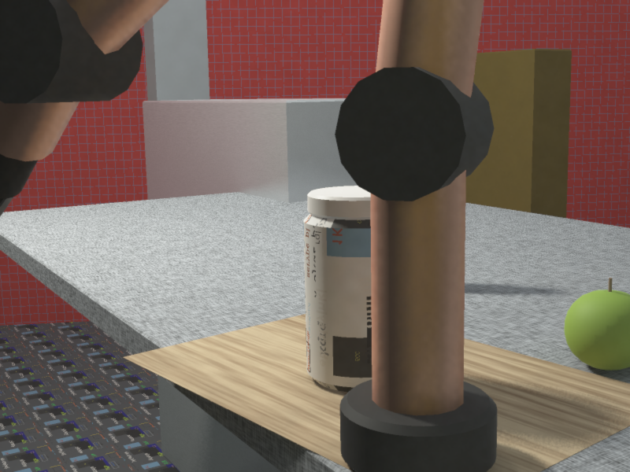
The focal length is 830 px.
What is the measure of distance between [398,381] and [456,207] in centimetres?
9.7

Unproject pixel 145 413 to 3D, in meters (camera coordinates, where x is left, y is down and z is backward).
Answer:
(0.547, 0.573, -2.669)

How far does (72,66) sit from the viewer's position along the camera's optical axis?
0.432m

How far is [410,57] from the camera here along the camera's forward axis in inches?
15.98

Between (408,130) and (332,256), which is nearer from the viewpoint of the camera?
(408,130)

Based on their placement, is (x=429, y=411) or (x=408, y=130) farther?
(x=429, y=411)

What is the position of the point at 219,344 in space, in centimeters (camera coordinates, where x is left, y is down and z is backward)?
(7.9, 9.0, -68.3)

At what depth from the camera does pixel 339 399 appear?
21.95 inches

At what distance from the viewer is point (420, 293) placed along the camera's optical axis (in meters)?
0.425

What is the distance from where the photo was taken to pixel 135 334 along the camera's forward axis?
739 mm

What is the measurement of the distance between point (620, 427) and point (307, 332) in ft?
0.701

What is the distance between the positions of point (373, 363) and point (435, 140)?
132mm

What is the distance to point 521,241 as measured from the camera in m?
1.115

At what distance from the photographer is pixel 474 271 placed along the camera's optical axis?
93.9 centimetres

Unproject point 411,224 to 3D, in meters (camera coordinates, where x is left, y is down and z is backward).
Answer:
(-0.049, -0.006, -0.420)

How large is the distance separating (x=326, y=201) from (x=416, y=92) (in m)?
0.167

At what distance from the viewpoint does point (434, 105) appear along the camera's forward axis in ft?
1.294

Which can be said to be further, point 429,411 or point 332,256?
point 332,256

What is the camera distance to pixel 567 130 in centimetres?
210.3

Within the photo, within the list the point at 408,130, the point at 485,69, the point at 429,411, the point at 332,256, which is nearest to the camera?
the point at 408,130

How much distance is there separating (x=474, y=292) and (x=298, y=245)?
0.334m

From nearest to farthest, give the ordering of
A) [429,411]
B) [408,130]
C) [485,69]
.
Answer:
[408,130] → [429,411] → [485,69]

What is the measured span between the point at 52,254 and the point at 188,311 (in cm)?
38.1
